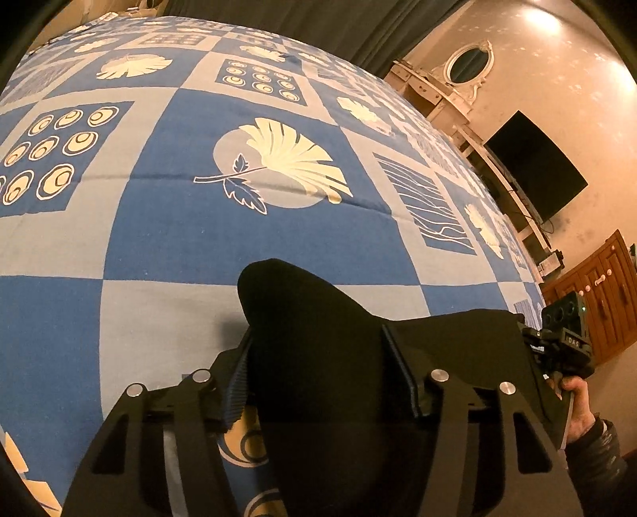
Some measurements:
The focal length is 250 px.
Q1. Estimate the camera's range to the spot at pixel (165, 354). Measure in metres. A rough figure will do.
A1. Around 0.08 m.

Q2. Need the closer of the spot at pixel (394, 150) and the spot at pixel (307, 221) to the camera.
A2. The closer one is the spot at pixel (307, 221).

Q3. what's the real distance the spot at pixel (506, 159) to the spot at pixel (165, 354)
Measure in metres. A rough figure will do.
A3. That's roughly 2.17 m.

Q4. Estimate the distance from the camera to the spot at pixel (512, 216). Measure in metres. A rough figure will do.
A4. About 1.31 m.

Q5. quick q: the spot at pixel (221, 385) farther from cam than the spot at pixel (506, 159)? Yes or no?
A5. No.

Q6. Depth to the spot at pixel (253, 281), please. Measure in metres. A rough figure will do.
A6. Around 0.10 m.

